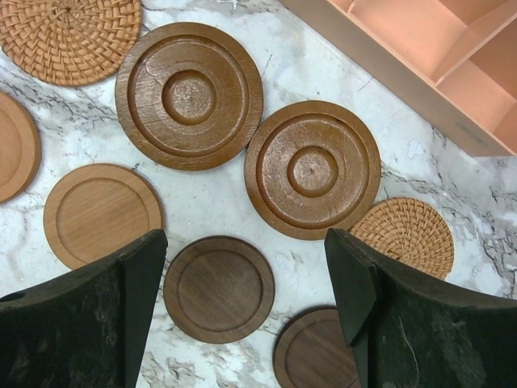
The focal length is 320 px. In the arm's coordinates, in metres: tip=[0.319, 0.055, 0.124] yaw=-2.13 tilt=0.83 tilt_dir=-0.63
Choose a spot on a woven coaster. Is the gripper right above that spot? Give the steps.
Woven coaster: pixel (402, 228)
Going straight down, the gripper lands at: (238, 210)
Error right in the image ≈ 0.136 m
Error up in the image ≈ -0.016 m
Image right, in the arm's axes = (cos(yaw), sin(yaw)) = (cos(-2.13), sin(-2.13)) = (-0.531, -0.848)
Image up, in the arm's axes = (-sin(yaw), cos(yaw)) = (0.848, -0.531)
Move = error right × image right + error up × image up = 0.136 × (-0.531, -0.848) + (-0.016) × (0.848, -0.531) = (-0.086, -0.107) m
New position = tip + move = (0.319, 0.055) + (-0.086, -0.107) = (0.233, -0.052) m
Distance to move = √((-0.086)² + (-0.107)²) = 0.137 m
Lined up (within 0.02 m)? 0.137 ≥ 0.02, so no
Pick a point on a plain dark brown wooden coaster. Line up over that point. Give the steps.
Plain dark brown wooden coaster: pixel (220, 282)
Going straight down, the gripper lands at: (238, 210)
Error right in the image ≈ -0.016 m
Error up in the image ≈ -0.057 m
Image right, in the arm's axes = (cos(yaw), sin(yaw)) = (cos(-2.13), sin(-2.13)) = (-0.531, -0.848)
Image up, in the arm's axes = (-sin(yaw), cos(yaw)) = (0.848, -0.531)
Move = error right × image right + error up × image up = -0.016 × (-0.531, -0.848) + (-0.057) × (0.848, -0.531) = (-0.040, 0.044) m
New position = tip + move = (0.319, 0.055) + (-0.040, 0.044) = (0.279, 0.099) m
Distance to move = √((-0.040)² + 0.044²) = 0.059 m
Lined up before the move (within 0.02 m)? 0.059 ≥ 0.02, so no
